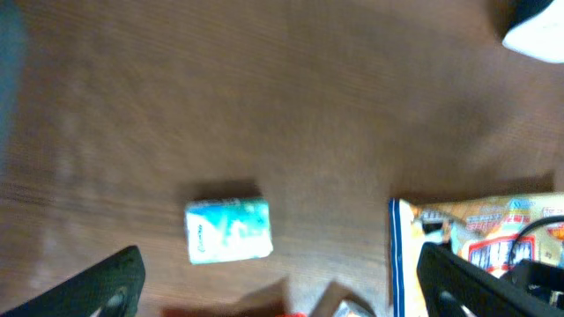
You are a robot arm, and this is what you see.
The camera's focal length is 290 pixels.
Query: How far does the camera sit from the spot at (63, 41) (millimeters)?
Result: about 252 millimeters
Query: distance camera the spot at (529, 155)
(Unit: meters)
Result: about 0.33 meters
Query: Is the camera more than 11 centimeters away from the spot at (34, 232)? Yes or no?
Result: yes
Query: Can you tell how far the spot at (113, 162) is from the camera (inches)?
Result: about 10 inches
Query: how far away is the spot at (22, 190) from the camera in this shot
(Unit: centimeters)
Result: about 26 centimeters
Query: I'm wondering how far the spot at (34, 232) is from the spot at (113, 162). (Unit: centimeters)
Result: about 9 centimeters
